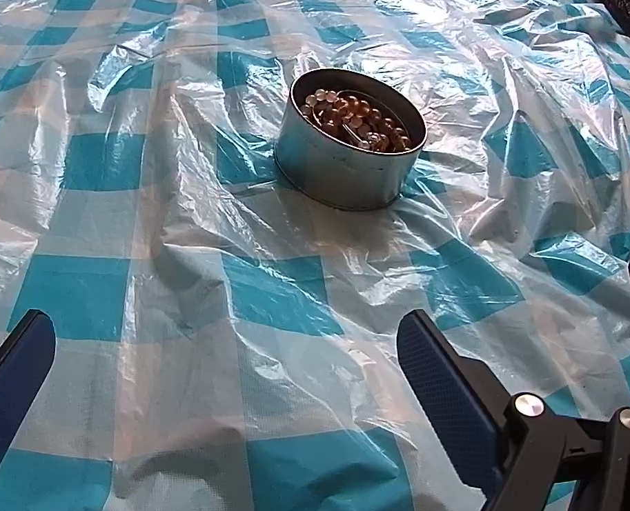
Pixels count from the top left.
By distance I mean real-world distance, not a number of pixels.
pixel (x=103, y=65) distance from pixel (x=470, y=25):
17.8 in.
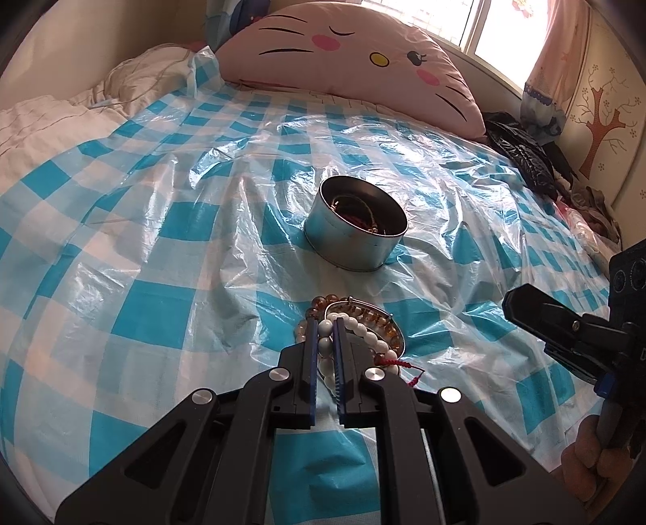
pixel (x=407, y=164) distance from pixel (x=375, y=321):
15.6 in.
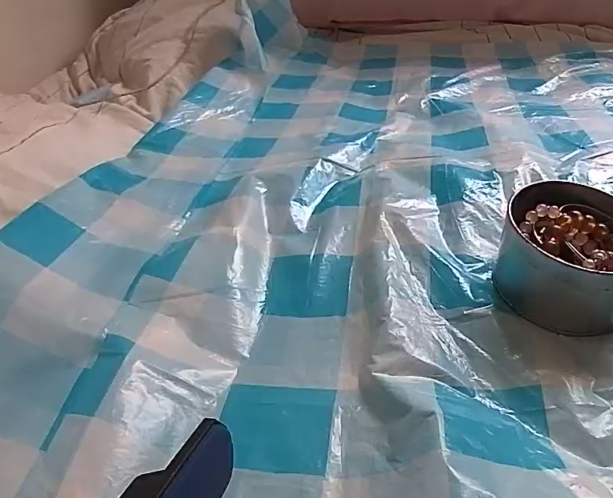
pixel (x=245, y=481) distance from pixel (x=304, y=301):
5.1 in.
